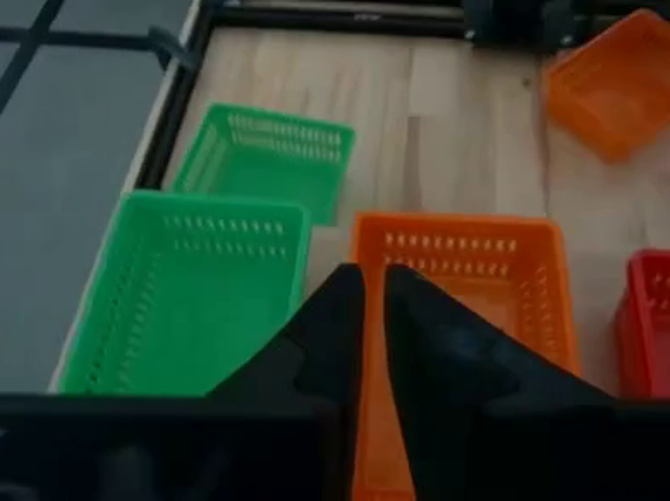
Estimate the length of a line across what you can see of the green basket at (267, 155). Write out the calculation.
True span ≈ 15.1 cm
Edge pixels: (194, 143), (343, 177)
Span in pixels = √((343 − 194)² + (177 − 143)²) = 153 px
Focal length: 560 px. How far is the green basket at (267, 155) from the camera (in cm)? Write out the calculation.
Depth = focal length × true span ÷ span in pixels = 560 × 15.1 ÷ 153 = 55.3 cm
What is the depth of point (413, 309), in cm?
8.4
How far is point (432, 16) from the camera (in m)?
0.66
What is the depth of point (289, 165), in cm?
57.3
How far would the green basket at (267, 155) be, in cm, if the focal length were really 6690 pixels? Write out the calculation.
Depth = focal length × true span ÷ span in pixels = 6690 × 15.1 ÷ 153 = 660.3 cm
